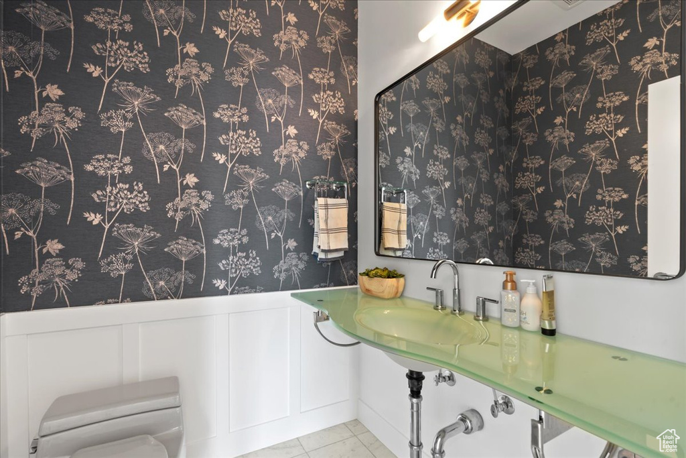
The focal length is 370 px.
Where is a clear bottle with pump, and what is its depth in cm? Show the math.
Position in the image: (510, 302)
Opposite edges: (509, 270), (510, 326)
Apparent size = sqrt((510 - 509)**2 + (326 - 270)**2) = 56 px
Real size ~ 18.6 cm
Distance from the camera = focal length * real size / apparent size = 370 * 18.6 / 56 = 122.9 cm
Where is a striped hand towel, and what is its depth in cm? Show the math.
Position in the image: (315, 242)
Opposite edges: (314, 201), (329, 261)
Apparent size = sqrt((329 - 314)**2 + (261 - 201)**2) = 62 px
Real size ~ 32.7 cm
Distance from the camera = focal length * real size / apparent size = 370 * 32.7 / 62 = 195.1 cm
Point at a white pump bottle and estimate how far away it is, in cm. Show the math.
Position in the image: (530, 308)
Opposite edges: (530, 330), (531, 280)
Apparent size = sqrt((531 - 530)**2 + (330 - 280)**2) = 50 px
Real size ~ 15.9 cm
Distance from the camera = focal length * real size / apparent size = 370 * 15.9 / 50 = 117.7 cm
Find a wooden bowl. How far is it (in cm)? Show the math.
Position in the image: (381, 286)
Opposite edges: (358, 282), (404, 288)
Apparent size = sqrt((404 - 358)**2 + (288 - 282)**2) = 46 px
Real size ~ 21.9 cm
Distance from the camera = focal length * real size / apparent size = 370 * 21.9 / 46 = 176.2 cm
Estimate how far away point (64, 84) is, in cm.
151.4
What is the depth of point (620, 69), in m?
1.024
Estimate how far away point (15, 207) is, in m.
1.448
